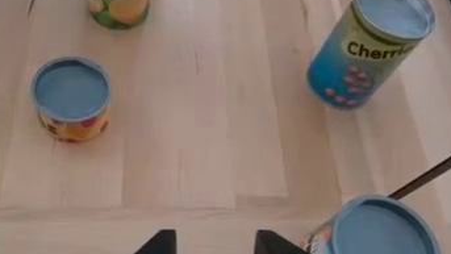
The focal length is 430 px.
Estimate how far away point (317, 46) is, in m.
0.446
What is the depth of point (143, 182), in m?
0.350
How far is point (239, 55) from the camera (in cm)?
42.5
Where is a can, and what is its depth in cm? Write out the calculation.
Position in the image: (388, 19)
Edge pixels: (341, 19), (395, 69)
Size in the image = sqrt((395 - 341)**2 + (69 - 19)**2) = 74 px
Real size ~ 6.3 cm
Depth = focal length * real size / size in the image = 430 * 6.3 / 74 = 36.6 cm
